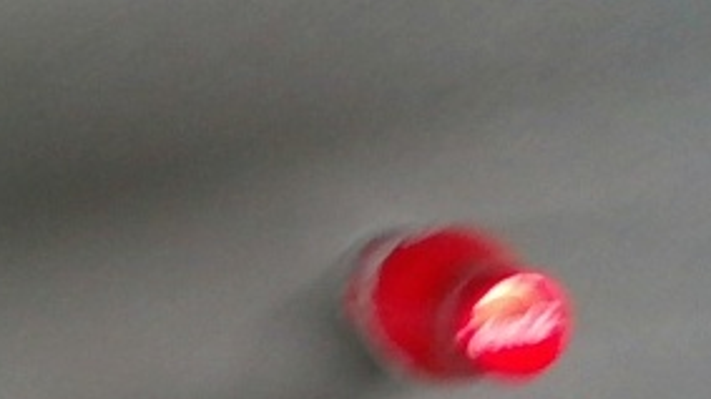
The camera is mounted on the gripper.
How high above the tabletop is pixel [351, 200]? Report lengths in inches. 0.0 inches
